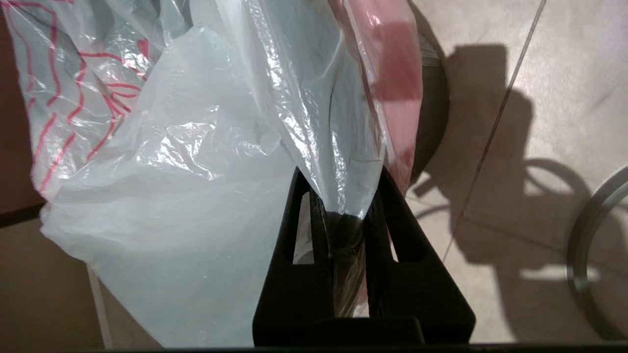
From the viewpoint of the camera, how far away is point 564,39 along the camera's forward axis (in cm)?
27.4

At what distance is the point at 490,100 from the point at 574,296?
0.726 feet

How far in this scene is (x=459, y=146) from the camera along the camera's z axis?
34.0cm

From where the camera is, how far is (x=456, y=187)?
0.35 m

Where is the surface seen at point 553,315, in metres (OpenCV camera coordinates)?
(0.261, 0.147, 0.335)

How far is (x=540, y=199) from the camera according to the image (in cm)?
31.3

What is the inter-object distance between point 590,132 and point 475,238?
14.9 cm

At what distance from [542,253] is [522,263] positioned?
2.2 cm

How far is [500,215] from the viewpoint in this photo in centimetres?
33.7

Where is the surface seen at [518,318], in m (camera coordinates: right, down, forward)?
(0.236, 0.159, 0.354)

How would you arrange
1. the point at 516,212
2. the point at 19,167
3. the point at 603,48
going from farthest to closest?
1. the point at 19,167
2. the point at 516,212
3. the point at 603,48

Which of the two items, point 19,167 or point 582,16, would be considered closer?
point 582,16

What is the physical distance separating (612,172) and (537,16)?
15.7cm

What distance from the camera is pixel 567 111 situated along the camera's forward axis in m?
0.28

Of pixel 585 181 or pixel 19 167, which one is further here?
pixel 19 167

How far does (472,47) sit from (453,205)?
168mm

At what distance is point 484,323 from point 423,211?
0.508 ft

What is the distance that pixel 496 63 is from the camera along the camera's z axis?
30.4cm

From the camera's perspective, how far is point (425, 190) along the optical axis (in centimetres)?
37.2

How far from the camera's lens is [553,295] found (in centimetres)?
33.0

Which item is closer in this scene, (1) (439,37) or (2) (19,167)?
(1) (439,37)

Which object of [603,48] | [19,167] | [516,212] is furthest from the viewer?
[19,167]

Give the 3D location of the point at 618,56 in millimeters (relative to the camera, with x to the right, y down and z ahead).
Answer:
(258, -103, 260)
